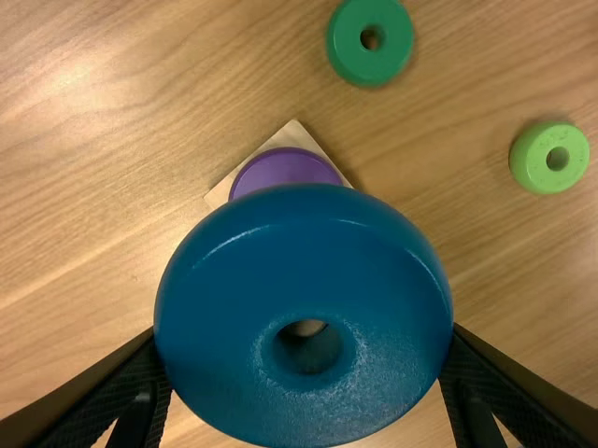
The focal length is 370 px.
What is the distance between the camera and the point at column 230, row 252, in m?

About 0.068 metres.

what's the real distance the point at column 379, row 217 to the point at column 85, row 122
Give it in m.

About 0.252 metres.

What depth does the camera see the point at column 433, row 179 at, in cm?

About 27.7 centimetres.

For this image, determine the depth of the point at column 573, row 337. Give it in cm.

About 31.8 centimetres.

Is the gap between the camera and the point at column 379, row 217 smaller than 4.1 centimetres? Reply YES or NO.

NO.

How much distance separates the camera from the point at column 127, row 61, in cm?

About 24.2 centimetres.

